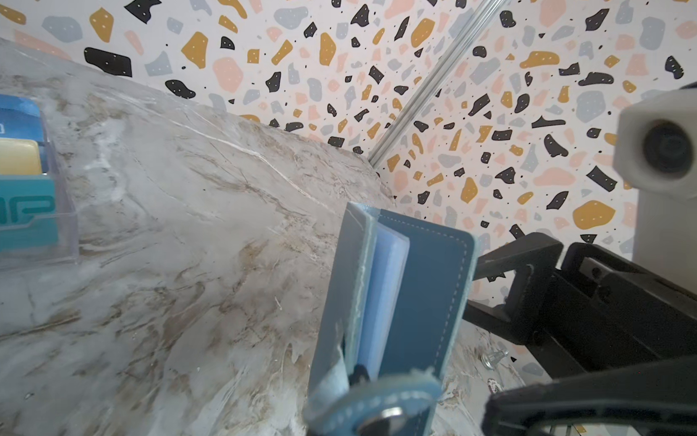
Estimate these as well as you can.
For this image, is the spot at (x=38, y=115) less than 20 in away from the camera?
Yes

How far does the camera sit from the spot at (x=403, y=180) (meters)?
0.87 m from the camera.

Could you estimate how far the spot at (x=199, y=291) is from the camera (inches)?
Roughly 12 in.

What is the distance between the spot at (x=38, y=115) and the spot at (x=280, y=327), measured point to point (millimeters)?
Somewhere around 286 mm.

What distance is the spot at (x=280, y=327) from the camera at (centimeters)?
Its depth is about 32 cm.

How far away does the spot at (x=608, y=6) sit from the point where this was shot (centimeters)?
Looks like 59 cm.

